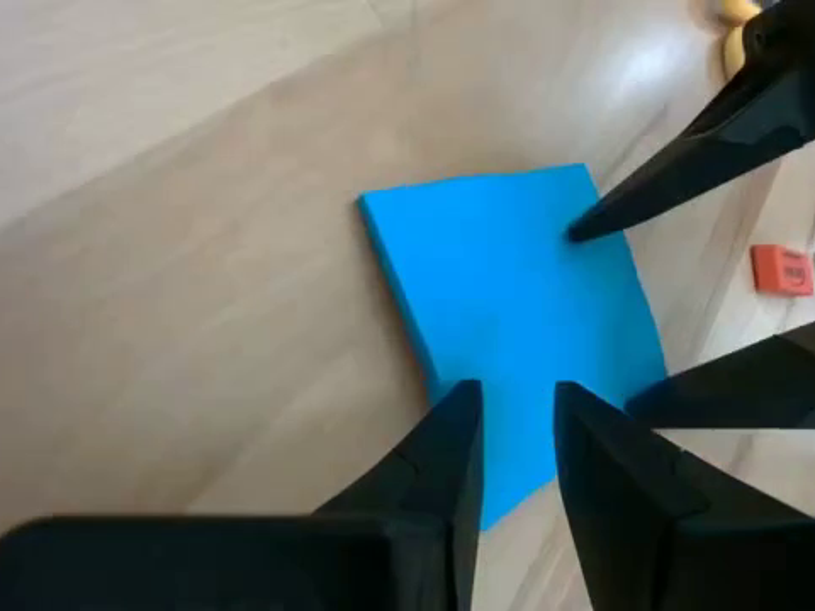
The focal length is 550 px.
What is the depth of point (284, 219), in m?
0.094
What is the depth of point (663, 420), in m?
0.142
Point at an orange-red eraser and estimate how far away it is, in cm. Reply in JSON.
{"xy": [783, 277], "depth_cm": 21.0}
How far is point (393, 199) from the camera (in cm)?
10.7
